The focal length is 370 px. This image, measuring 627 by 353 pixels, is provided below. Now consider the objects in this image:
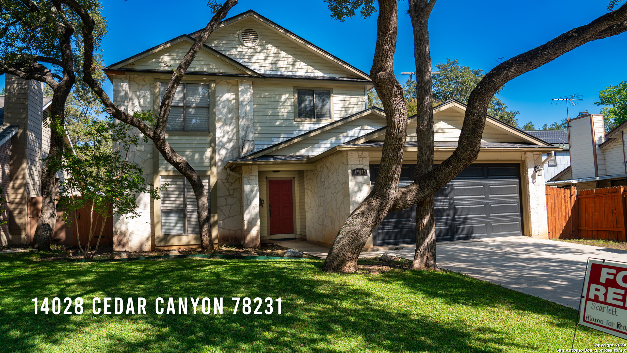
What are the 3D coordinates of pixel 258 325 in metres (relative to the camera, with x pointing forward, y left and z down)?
(4.20, 0.62, 1.68)

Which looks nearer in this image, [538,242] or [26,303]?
[26,303]

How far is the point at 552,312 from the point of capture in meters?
4.73

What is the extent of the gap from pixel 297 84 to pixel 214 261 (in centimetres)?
791

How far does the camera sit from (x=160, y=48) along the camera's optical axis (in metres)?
12.5

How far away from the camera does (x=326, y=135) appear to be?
43.1 ft

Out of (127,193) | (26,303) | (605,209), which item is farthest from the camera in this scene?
(605,209)

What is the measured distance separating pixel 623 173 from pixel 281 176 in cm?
1658

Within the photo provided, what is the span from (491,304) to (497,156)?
26.8ft

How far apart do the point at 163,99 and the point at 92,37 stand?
223cm

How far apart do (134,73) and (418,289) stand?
439 inches

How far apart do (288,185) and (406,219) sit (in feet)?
17.6

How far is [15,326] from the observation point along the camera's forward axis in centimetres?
421

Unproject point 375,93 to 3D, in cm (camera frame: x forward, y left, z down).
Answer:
(3309, -549, -737)

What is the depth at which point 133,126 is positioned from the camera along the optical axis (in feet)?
34.1

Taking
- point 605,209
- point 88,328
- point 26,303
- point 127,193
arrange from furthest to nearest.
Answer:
point 605,209
point 127,193
point 26,303
point 88,328

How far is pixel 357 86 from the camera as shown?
14984 mm

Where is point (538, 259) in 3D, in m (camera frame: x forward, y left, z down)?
(8.46, -5.11, 1.88)

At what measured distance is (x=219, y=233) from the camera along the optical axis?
12.8 meters

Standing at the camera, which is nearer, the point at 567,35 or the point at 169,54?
the point at 567,35

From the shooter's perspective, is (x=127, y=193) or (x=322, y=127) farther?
(x=322, y=127)

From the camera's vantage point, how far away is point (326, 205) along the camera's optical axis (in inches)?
478

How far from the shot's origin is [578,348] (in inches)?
144
